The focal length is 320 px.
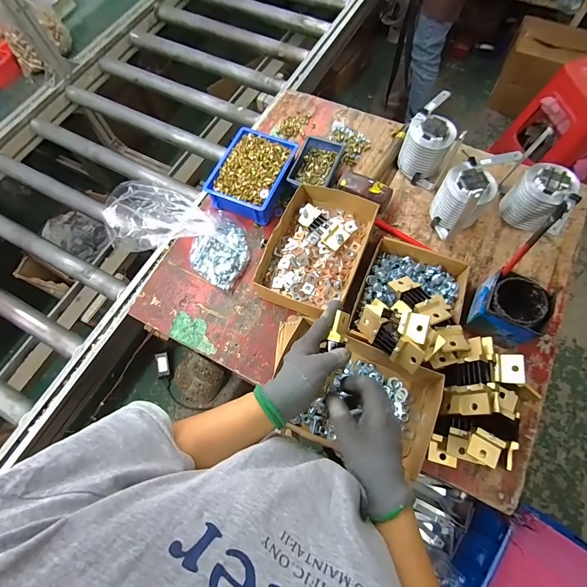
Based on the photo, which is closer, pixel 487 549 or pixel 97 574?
pixel 97 574

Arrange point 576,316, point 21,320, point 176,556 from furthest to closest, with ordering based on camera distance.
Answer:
point 576,316, point 21,320, point 176,556

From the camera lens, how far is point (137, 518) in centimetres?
20.5

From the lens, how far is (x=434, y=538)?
43.10 inches

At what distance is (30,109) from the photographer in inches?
38.17

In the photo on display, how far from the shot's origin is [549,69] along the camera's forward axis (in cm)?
156.5

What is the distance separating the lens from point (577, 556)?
0.95 meters

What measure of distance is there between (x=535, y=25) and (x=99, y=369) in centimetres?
249.7

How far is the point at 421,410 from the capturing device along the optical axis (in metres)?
0.57

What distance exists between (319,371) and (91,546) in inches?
10.59

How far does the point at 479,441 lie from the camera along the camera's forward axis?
1.652 feet

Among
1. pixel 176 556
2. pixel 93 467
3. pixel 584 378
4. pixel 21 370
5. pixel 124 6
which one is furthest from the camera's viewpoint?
pixel 584 378

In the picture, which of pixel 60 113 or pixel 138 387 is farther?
pixel 138 387

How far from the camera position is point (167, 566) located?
19.2 centimetres

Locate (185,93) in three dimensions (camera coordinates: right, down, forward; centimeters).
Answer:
(-31.9, -59.3, 96.1)

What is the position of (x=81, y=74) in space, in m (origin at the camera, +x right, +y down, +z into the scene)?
(-0.656, -0.679, 1.004)

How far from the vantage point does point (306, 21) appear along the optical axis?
3.510ft

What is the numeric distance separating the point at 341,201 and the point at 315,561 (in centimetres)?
62.7

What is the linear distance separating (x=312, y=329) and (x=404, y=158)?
0.51 meters

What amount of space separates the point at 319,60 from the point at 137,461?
110.7cm

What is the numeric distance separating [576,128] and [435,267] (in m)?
1.10

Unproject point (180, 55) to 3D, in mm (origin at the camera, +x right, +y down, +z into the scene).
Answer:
(-365, -769, 1046)

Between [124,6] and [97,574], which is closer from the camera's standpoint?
[97,574]
